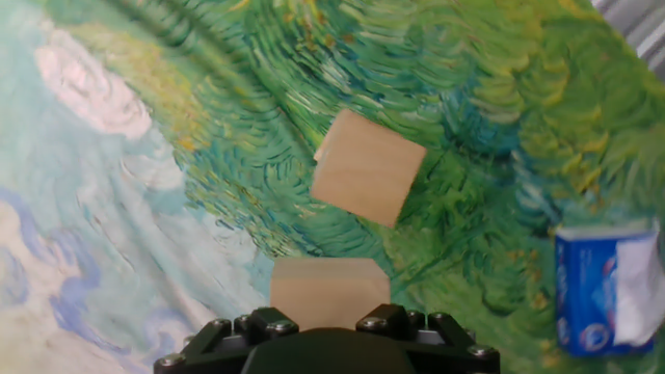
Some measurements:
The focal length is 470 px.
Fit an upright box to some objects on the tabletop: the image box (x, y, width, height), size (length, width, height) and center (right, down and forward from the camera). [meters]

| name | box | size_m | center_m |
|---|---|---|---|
| blue tissue pack | [555, 229, 99, 127] | [0.140, 0.097, 0.046] | [0.307, 0.116, 0.541] |

